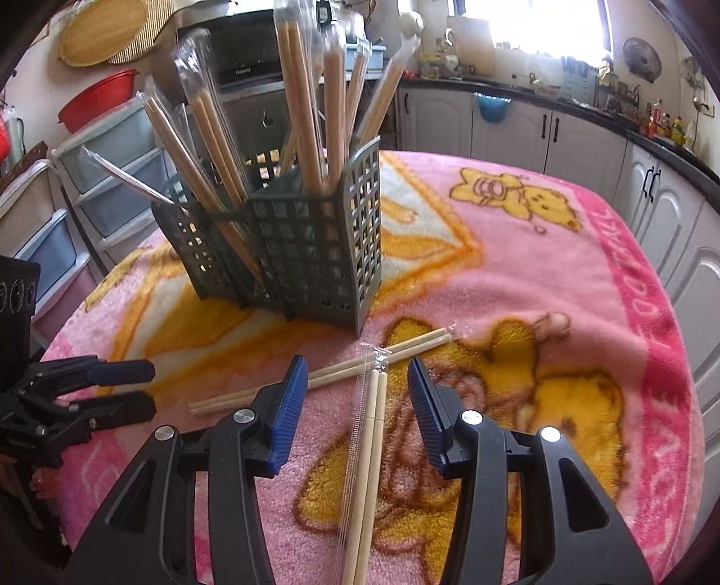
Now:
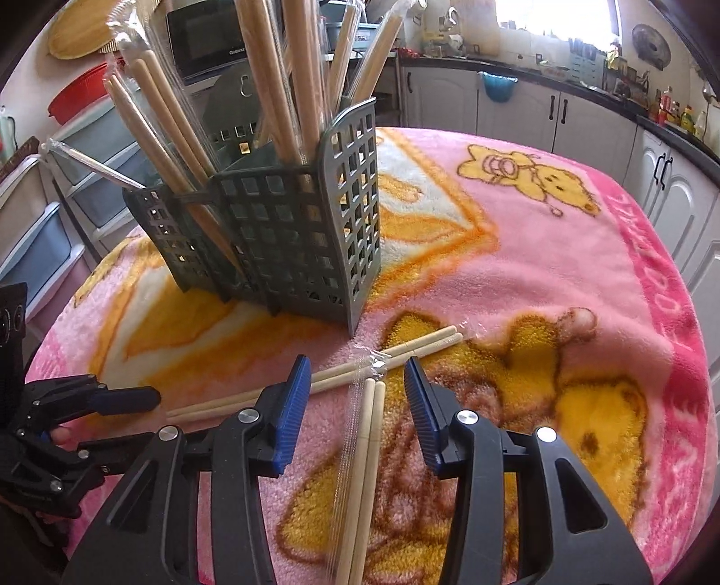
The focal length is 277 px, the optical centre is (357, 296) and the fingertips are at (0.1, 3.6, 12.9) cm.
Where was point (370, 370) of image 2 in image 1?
[374, 363]
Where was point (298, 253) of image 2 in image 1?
[314, 266]
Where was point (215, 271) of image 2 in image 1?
[237, 281]
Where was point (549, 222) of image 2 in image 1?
[533, 239]
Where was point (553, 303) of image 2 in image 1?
[532, 308]
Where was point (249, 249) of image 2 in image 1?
[272, 262]
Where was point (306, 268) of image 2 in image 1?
[321, 279]
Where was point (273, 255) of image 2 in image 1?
[294, 268]
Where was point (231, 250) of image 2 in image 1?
[253, 263]
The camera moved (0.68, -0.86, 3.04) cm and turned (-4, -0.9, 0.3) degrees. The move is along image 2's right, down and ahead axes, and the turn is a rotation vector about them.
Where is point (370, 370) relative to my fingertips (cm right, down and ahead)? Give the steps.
Same point in image 1: (374, 363)
Lens distortion: small
Without the rotation = (374, 363) rotated by (4, 0.9, -0.3) degrees = (378, 343)
Parallax in y = 343 - 370 = -27 px
Pixels from centre = 343 - 296 = 47 px
Depth = (focal length × move down - pixels from centre × move ahead) / parallax = (277 × (-0.86) - 47 × 3.04) / (-27) = (-238.22 - 142.88) / (-27) = -381.1 / (-27) = 14.1 cm
Right of the camera = (x - centre x) × depth / focal length = (370 - 357) × 14.1 / 277 = 0.7 cm
Down from the camera = (y - centre y) × depth / focal length = (370 - 296) × 14.1 / 277 = 3.8 cm
Offset = (right, down, depth) - fingertips = (0.7, 3.8, 14.1) - (0.1, 3.6, 12.9) = (0.6, 0.2, 1.2) cm
If I closed now, would that point be between the fingertips? maybe
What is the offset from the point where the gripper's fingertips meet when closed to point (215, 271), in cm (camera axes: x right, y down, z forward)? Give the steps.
Same point in image 1: (237, 281)
Lens distortion: too large to triangulate
Depth ≈ 17.8 cm
Right of the camera ≈ -10.1 cm
Down from the camera ≈ -1.8 cm
Offset = (right, down, depth) - fingertips = (-10.1, -1.8, 17.8) - (0.1, 3.6, 12.9) = (-10.2, -5.4, 4.9) cm
If I closed now, would that point be between the fingertips? no
